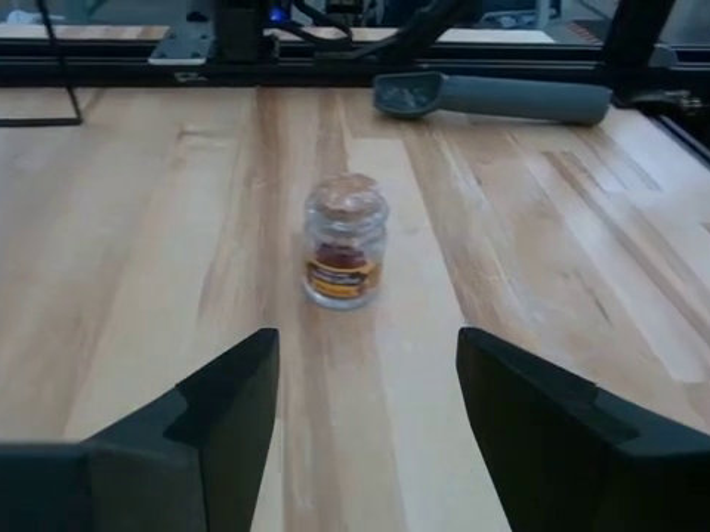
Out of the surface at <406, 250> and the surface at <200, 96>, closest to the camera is the surface at <406, 250>.
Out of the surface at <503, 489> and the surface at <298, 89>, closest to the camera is the surface at <503, 489>.
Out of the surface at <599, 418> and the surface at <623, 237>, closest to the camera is the surface at <599, 418>.
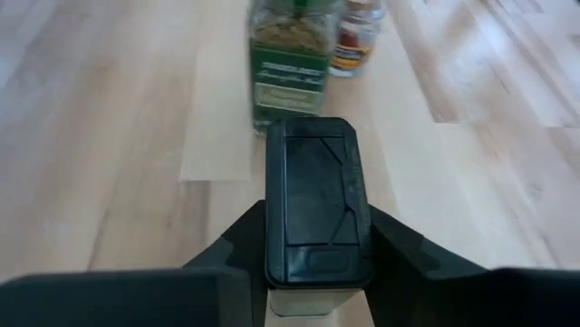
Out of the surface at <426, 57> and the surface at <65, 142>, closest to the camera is the surface at <65, 142>.
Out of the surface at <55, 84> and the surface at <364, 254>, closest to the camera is the surface at <364, 254>.
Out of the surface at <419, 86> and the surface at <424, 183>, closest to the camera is the surface at <424, 183>.
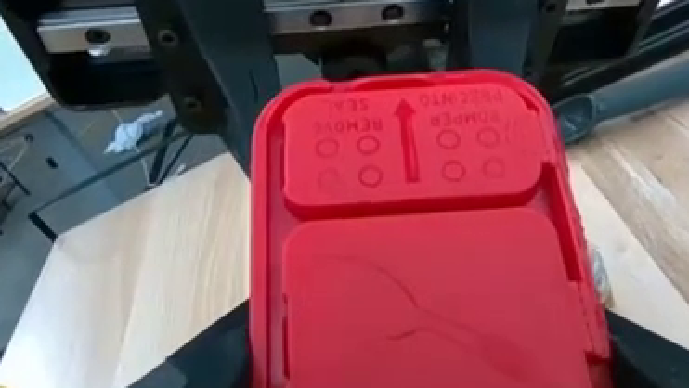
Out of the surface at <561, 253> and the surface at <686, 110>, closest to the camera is the surface at <561, 253>.
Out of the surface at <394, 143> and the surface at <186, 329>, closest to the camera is the surface at <394, 143>.
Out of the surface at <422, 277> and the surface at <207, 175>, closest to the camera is the surface at <422, 277>.
